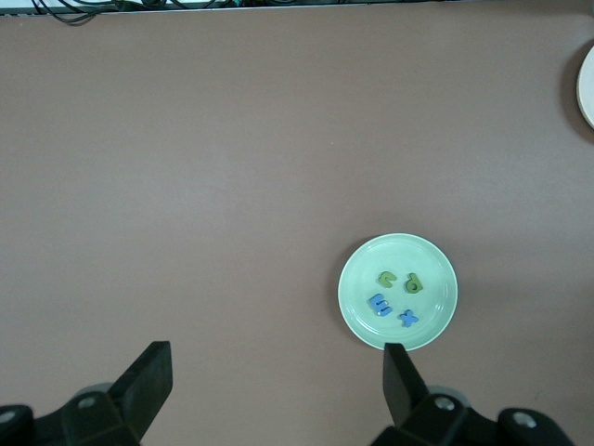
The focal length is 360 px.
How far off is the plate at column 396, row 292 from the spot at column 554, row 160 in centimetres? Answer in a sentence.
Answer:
The real-world distance between the spot at column 554, row 160 and the plate at column 396, row 292 is approximately 35.5cm.
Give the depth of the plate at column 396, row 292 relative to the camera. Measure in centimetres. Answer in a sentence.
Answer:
The plate at column 396, row 292 appears at a camera distance of 62.0cm.
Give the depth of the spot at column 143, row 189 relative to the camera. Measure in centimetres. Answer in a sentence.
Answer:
In this image, the depth of the spot at column 143, row 189 is roughly 62.8cm.
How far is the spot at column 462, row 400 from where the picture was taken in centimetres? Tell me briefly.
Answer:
The spot at column 462, row 400 sits 62.8cm from the camera.
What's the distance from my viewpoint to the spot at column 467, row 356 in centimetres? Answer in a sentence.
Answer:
The estimated depth of the spot at column 467, row 356 from the camera is 62.6cm.
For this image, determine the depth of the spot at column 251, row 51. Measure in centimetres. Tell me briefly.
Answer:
The depth of the spot at column 251, row 51 is 61.9cm.
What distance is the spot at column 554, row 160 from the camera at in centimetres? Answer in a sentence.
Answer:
From the lens, the spot at column 554, row 160 is about 61.5cm away.
